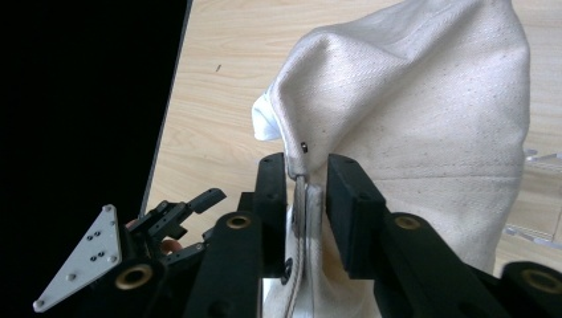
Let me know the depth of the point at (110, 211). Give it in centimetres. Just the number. 27.0
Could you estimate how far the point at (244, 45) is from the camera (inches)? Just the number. 18.0
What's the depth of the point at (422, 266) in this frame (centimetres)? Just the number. 5.7
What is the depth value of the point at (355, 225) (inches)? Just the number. 3.0
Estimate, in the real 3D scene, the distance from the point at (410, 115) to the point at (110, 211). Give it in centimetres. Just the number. 26.7
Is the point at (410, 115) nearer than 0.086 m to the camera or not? No
